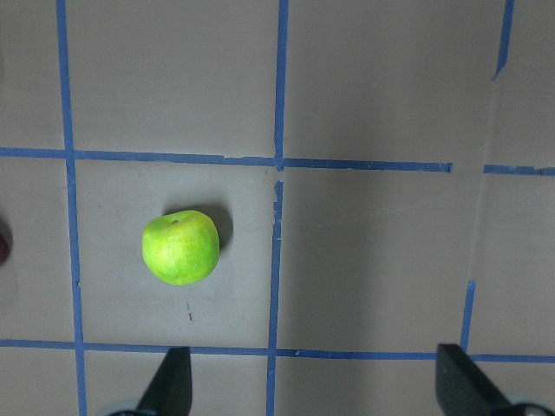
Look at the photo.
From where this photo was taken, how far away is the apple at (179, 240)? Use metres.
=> approximately 0.405 metres
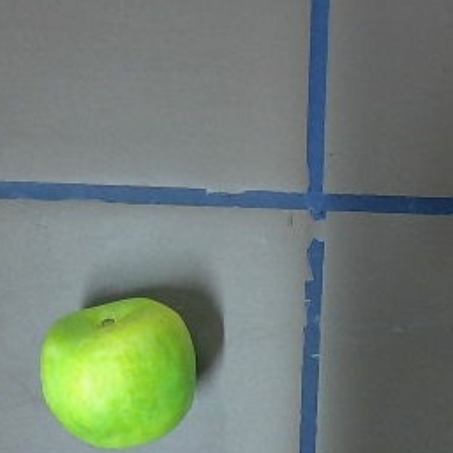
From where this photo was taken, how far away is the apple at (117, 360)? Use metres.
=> approximately 0.411 metres
